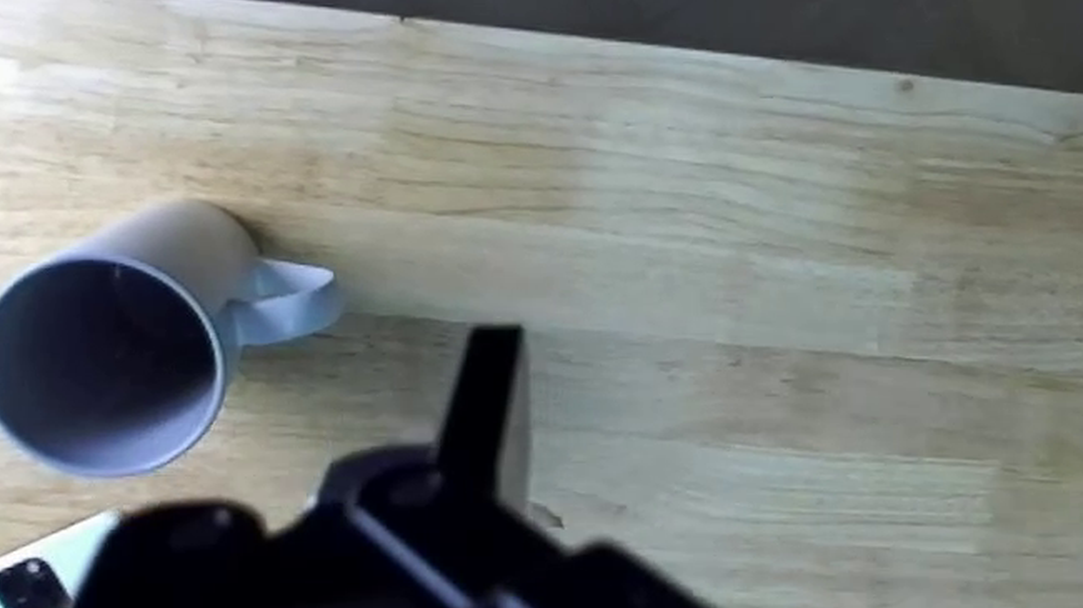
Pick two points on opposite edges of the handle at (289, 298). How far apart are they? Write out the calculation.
True size: about 4.1 cm
Opposite edges: (228, 307), (340, 291)
Apparent size = sqrt((340 - 228)^2 + (307 - 291)^2) = 113 px
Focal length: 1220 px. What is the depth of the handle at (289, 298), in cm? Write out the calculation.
Depth = focal length * true size / apparent size = 1220 * 4.1 / 113 = 44.3 cm
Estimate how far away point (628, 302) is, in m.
0.578
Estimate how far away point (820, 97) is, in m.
0.565
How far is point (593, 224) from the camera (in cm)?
56.8
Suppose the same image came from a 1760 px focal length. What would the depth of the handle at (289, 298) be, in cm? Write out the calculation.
Depth = focal length * true size / apparent size = 1760 * 4.1 / 113 = 63.9 cm
